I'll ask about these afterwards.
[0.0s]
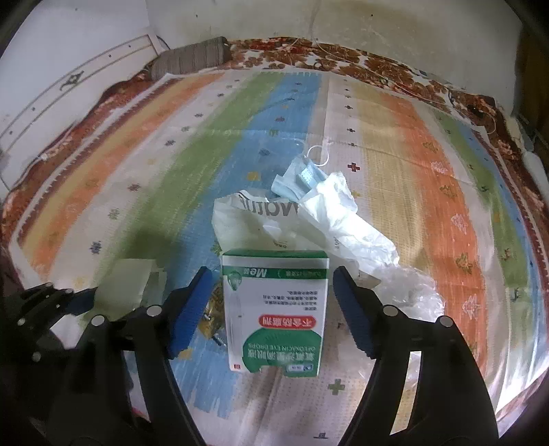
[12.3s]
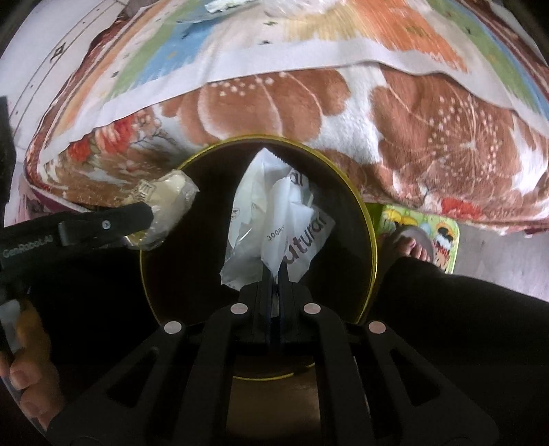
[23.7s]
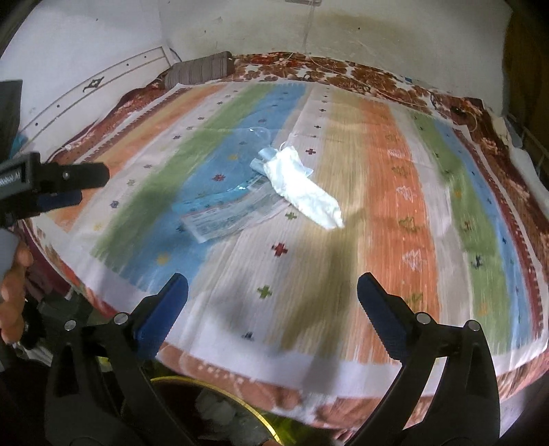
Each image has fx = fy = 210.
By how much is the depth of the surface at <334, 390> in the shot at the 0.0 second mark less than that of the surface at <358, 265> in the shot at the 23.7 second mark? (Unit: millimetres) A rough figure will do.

113

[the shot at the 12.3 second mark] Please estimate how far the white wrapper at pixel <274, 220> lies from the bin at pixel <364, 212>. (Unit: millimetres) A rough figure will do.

92

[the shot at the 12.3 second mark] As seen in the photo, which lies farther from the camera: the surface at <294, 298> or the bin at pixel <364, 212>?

bin at pixel <364, 212>

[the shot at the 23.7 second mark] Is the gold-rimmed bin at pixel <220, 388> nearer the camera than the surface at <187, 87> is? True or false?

true

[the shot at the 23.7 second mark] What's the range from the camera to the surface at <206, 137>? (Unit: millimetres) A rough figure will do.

464

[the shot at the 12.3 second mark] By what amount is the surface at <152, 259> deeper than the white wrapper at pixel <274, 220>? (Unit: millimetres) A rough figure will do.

111

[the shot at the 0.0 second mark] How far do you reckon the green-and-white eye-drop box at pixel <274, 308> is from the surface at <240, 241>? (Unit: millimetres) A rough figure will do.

58

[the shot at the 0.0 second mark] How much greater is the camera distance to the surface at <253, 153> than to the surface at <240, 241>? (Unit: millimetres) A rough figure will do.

167

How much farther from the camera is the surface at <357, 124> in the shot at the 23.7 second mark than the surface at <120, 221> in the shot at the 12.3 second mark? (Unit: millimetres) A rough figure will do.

383

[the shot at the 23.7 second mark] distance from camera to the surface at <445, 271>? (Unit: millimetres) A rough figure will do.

224

